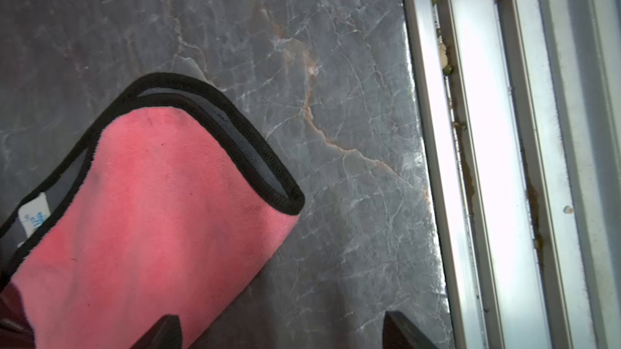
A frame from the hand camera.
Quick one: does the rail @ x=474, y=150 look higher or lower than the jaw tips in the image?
higher

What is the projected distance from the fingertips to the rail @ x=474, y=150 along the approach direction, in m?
0.069

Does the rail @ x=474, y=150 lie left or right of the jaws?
right

